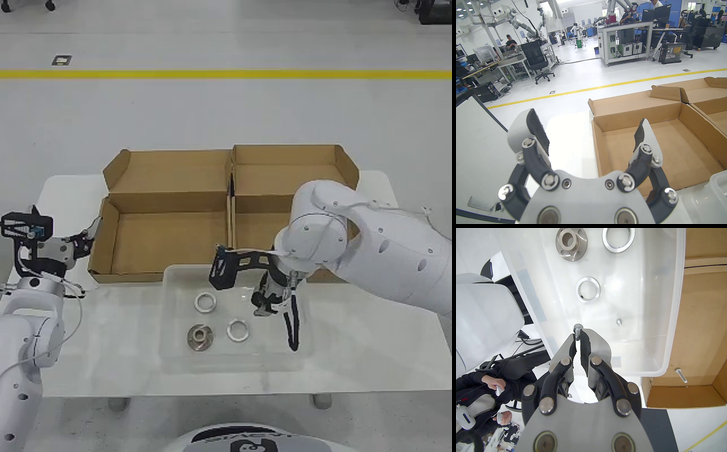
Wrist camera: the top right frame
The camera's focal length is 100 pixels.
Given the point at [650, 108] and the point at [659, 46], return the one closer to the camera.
the point at [650, 108]
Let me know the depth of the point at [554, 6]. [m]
about 3.78 m
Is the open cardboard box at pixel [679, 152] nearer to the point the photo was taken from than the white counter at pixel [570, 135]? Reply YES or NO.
YES
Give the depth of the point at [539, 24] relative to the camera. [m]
about 3.40 m
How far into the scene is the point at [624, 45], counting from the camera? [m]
about 2.60 m
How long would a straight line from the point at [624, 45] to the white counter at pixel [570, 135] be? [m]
about 3.07 m
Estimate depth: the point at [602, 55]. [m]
about 2.87 m
